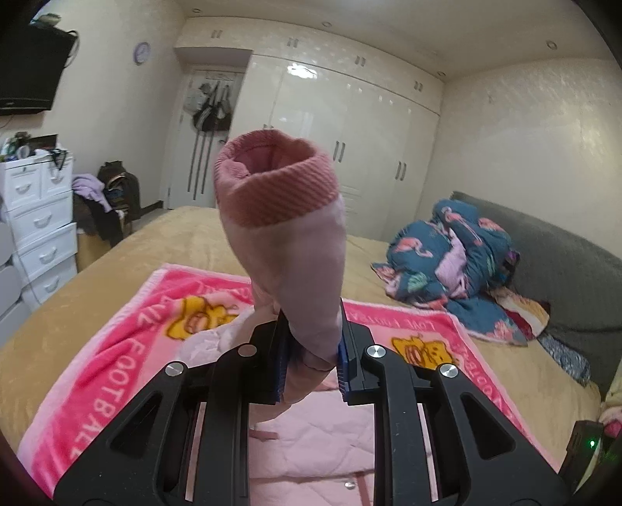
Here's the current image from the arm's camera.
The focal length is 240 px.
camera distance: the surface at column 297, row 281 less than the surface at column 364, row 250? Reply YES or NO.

YES.

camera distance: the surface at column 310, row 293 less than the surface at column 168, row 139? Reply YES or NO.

YES.

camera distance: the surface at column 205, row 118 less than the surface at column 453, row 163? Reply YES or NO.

NO.

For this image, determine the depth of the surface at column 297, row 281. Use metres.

0.06

